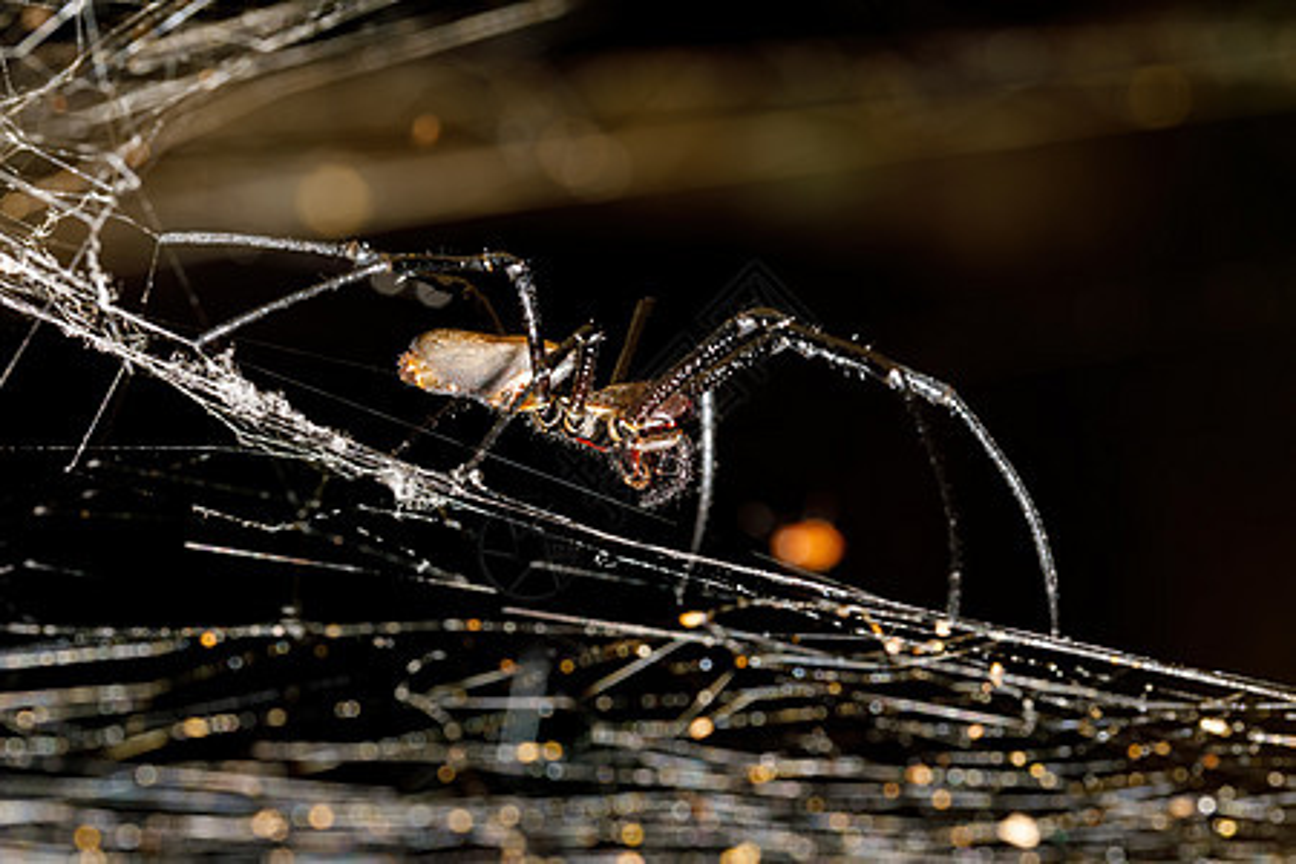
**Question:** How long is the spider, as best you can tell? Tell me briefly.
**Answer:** The object referred to as the spider is roughly 7.2 centimeters long.

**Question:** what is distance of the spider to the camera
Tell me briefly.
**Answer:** From the lens, the spider is about 13.2 centimeters away.

